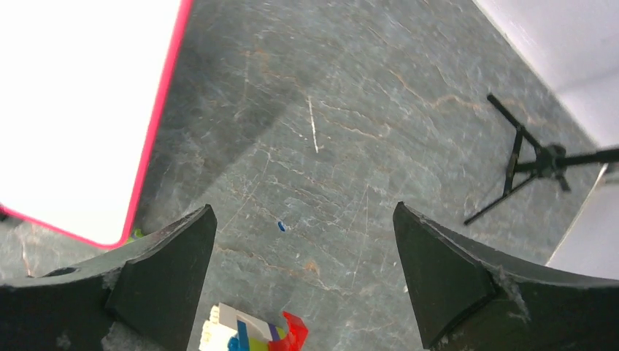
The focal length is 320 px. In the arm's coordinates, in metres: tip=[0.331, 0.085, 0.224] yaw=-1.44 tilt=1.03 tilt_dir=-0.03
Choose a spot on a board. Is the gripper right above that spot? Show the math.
Board: at (80, 110)
Where the gripper would land: (257, 214)
Error right in the image ≈ -0.139 m
Error up in the image ≈ 0.073 m
Image right, in the arm's axes = (cos(yaw), sin(yaw)) = (cos(-1.44), sin(-1.44)) = (0.130, -0.991)
Image up, in the arm's axes = (-sin(yaw), cos(yaw)) = (0.991, 0.130)
Move = error right × image right + error up × image up = -0.139 × (0.130, -0.991) + 0.073 × (0.991, 0.130) = (0.054, 0.147) m
New position = tip + move = (0.331, 0.085) + (0.054, 0.147) = (0.385, 0.232) m
Distance to move = √(0.054² + 0.147²) = 0.157 m
Lined up (within 0.02 m)? 0.157 ≥ 0.02, so no
